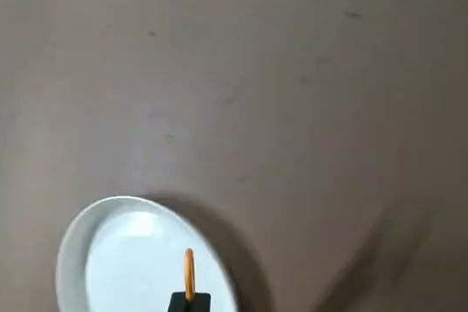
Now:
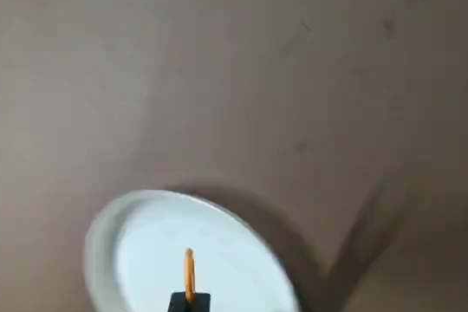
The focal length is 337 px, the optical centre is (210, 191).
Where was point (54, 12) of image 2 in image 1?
[68, 79]
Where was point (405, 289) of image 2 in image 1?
out of view
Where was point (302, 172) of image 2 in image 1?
[255, 209]
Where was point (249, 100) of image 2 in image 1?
[211, 148]
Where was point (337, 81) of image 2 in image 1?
[279, 131]
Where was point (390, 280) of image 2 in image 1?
[334, 311]
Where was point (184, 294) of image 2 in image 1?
on the gripper
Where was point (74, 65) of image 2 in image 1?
[80, 120]
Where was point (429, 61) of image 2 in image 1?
[347, 115]
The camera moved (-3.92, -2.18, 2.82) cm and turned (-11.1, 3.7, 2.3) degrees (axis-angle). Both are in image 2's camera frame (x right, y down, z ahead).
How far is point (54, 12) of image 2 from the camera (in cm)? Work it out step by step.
Match in image 1: (68, 79)
Lens distortion: small
With the camera's turn undone = (68, 79) rotated by (11.1, -3.7, -2.3) degrees = (21, 3)
Shift in x = 21 - 54 = -33 px
Pixels from centre = 21 - 210 = -189 px
Depth = (focal length * move right - pixels from centre * move ahead) / shift = (337 * (-3.92) - (-189) * 2.82) / (-33) = (-1321.04 - (-532.98)) / (-33) = -788.06 / (-33) = 23.9 cm
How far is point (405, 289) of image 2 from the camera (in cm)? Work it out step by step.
Match in image 1: out of view, so can't triangulate
Estimated depth ~ 19.1 cm
